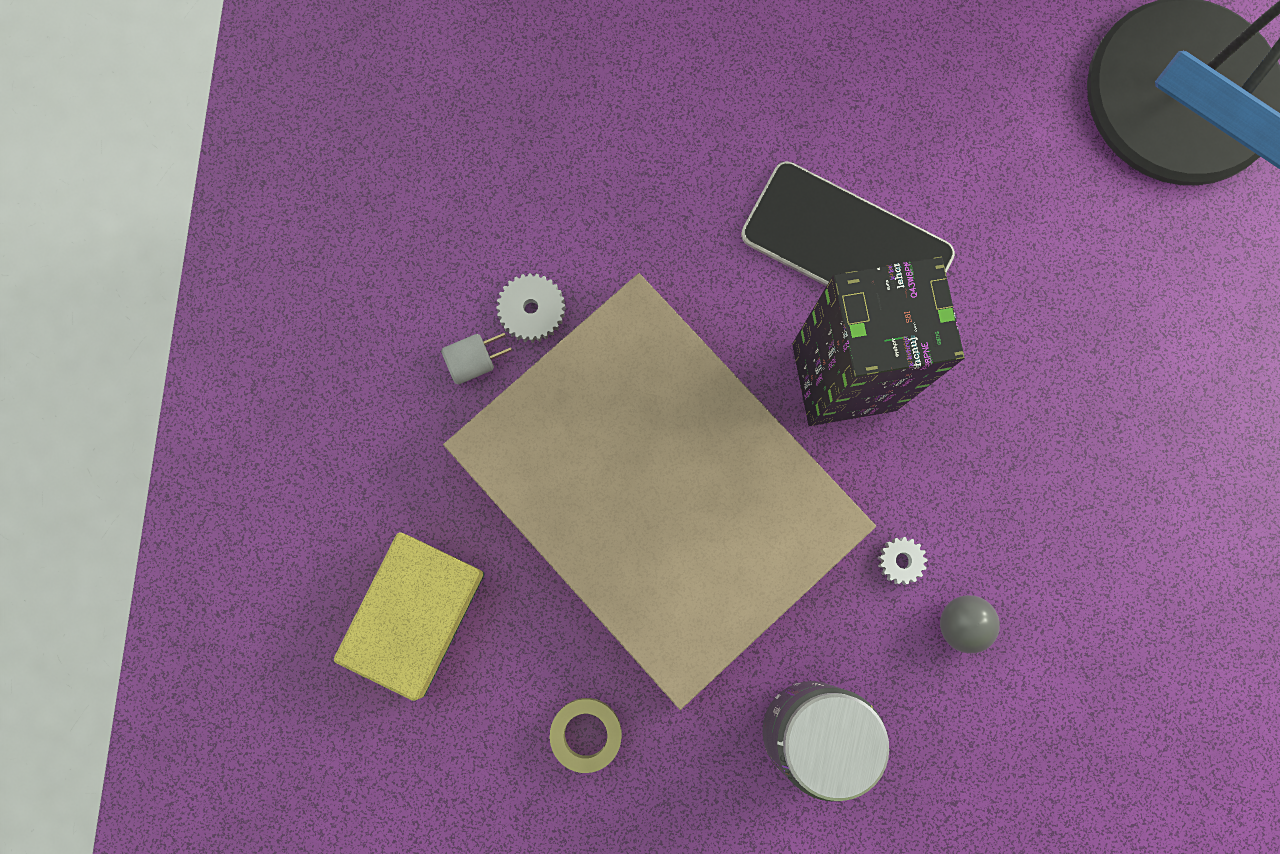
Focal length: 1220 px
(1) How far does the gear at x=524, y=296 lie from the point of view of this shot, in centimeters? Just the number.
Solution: 94.7
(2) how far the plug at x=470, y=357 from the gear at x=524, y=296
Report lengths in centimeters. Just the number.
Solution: 6.5
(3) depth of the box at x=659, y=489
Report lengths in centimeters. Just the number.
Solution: 89.4
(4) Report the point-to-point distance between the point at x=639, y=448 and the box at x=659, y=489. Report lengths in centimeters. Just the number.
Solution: 3.4
